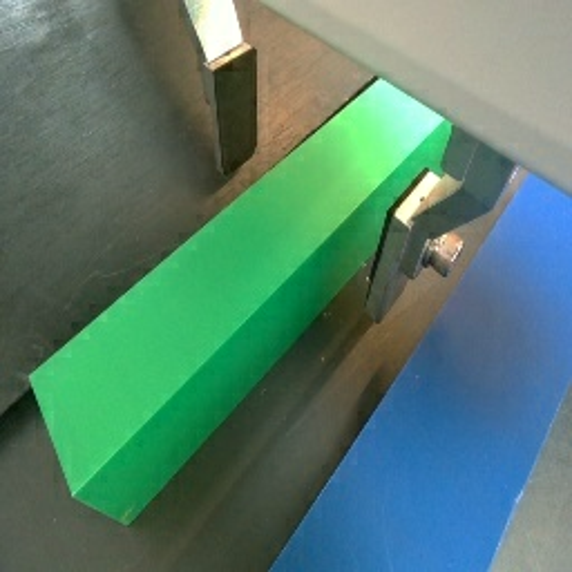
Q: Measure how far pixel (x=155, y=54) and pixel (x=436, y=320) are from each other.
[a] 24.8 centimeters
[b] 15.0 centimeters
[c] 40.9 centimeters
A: [b]
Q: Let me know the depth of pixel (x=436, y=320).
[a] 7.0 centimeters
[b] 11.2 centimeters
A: [b]
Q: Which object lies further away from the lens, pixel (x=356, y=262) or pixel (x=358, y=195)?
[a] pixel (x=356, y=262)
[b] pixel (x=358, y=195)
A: [a]
